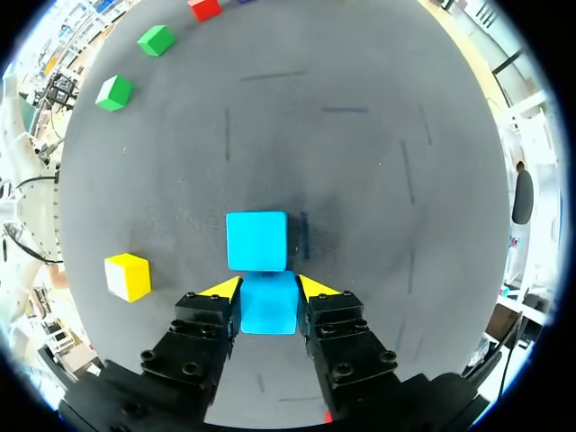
**Question:** What's the range from the camera to point <170, 69>?
**Answer:** approximately 13.0 cm

**Question:** Depth-wise, which is further back, the light-blue cube @ <268, 309> or point <414, 85>?
**Answer:** point <414, 85>

**Question:** So how far is the light-blue cube @ <268, 309> from point <240, 139>?
**Answer:** approximately 10.6 cm

**Question:** How far from the camera would you say point <327, 292> is?
**Answer:** approximately 8.0 cm

